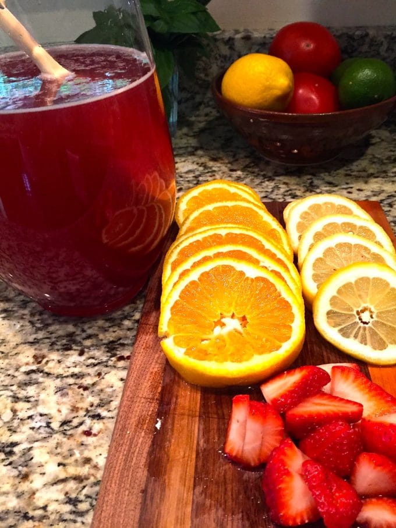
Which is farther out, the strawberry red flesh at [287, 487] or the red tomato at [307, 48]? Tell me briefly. The red tomato is further.
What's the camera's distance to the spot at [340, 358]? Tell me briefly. 0.458 meters.
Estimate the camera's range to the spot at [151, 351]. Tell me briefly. It's 0.461 meters away.
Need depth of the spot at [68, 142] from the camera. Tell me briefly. Its depth is about 0.400 meters.
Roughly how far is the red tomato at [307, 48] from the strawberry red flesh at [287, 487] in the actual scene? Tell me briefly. Around 0.408 meters, point to point.
